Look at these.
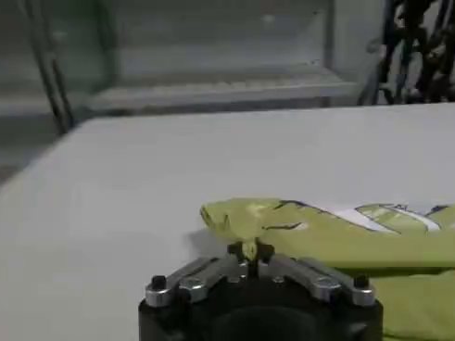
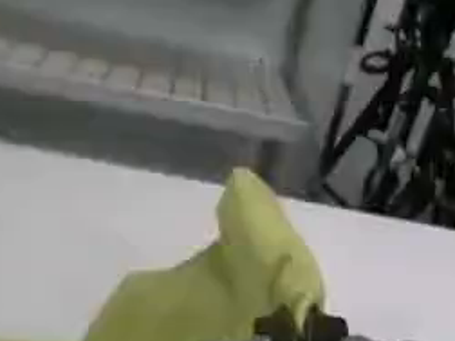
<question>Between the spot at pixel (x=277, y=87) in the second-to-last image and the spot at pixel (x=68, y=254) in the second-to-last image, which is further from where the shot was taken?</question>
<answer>spot at pixel (x=277, y=87) in the second-to-last image</answer>
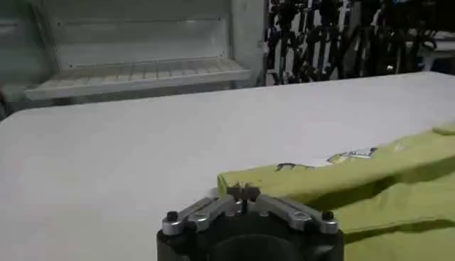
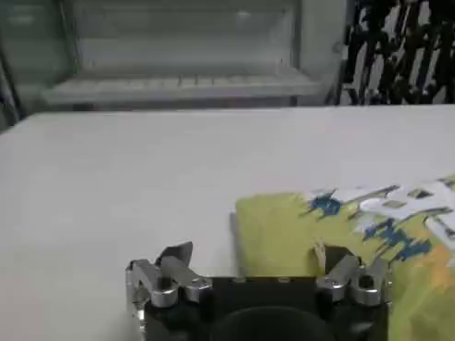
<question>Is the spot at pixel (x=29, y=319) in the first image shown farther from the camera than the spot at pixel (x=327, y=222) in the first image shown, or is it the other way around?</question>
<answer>spot at pixel (x=327, y=222) in the first image shown</answer>
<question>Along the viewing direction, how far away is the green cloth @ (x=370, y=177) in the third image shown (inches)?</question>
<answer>10.0</answer>
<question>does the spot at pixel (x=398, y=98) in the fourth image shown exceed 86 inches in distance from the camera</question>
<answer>Nope</answer>
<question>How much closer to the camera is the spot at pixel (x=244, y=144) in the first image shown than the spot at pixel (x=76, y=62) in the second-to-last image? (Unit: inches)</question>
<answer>28.5</answer>
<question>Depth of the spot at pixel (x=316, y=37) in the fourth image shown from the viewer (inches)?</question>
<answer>42.3</answer>
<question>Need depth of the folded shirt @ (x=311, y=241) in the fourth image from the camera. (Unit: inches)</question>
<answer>9.7</answer>
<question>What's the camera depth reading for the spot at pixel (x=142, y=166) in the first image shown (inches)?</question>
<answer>16.3</answer>
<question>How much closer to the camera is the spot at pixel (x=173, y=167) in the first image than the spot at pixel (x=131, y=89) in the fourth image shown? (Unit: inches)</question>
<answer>23.4</answer>
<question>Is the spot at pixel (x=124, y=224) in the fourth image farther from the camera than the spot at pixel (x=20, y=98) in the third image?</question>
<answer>Nope</answer>
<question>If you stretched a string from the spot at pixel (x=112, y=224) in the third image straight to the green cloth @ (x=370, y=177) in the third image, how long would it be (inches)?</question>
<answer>10.8</answer>
